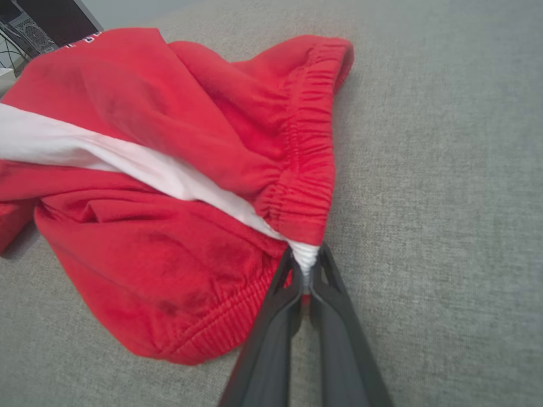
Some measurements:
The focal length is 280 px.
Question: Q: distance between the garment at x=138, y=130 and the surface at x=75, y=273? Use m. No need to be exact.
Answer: Around 0.07 m

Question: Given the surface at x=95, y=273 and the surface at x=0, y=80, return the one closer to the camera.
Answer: The surface at x=95, y=273

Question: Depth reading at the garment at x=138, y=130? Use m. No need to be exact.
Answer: Around 0.14 m

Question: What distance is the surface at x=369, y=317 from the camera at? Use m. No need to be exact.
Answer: Around 0.10 m

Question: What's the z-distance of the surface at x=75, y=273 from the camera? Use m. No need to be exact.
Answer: Around 0.14 m

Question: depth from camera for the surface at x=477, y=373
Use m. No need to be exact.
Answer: Around 0.08 m

